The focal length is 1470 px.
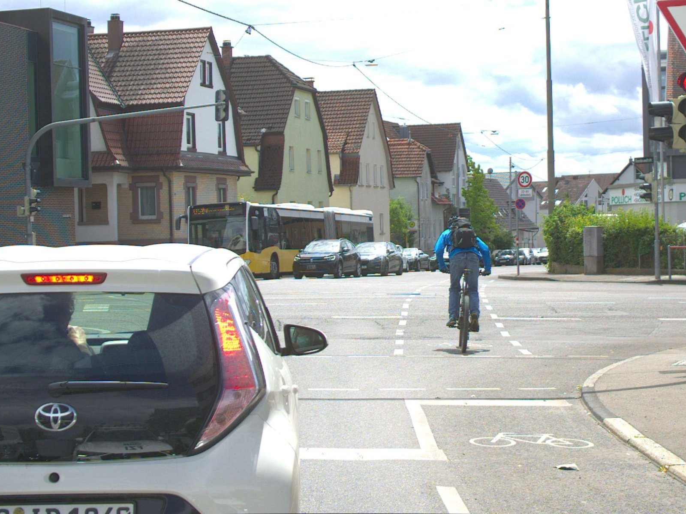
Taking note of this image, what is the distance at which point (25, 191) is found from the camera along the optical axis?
49682 mm

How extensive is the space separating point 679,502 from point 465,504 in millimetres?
1285

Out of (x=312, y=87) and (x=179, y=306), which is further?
(x=312, y=87)

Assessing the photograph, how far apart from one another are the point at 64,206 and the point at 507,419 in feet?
137

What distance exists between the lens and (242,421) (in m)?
5.00

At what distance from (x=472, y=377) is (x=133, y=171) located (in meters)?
46.4

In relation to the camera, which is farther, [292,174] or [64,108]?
[292,174]

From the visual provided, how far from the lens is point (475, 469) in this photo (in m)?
9.62

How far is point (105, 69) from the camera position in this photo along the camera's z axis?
64.0 metres

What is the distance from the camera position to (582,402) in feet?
44.7

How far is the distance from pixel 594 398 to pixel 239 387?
9.12 m

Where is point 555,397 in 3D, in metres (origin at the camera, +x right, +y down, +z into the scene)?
(2.03, 1.34, 14.04)

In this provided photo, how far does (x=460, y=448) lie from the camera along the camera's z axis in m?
10.6

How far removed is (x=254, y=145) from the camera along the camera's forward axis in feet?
227

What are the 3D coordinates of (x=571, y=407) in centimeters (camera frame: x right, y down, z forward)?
(204, 134, 1313)

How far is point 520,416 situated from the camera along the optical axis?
41.0 ft

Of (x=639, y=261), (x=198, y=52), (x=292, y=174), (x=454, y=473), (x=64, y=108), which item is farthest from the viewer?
(x=292, y=174)

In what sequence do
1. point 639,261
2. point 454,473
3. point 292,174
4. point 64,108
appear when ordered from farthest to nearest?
point 292,174 → point 64,108 → point 639,261 → point 454,473

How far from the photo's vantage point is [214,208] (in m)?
54.2

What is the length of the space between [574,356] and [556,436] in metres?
7.72

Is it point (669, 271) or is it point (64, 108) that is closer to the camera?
point (669, 271)

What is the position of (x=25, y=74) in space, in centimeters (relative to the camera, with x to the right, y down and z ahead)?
(-1076, -617, 4984)

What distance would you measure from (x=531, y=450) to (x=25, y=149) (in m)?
41.2
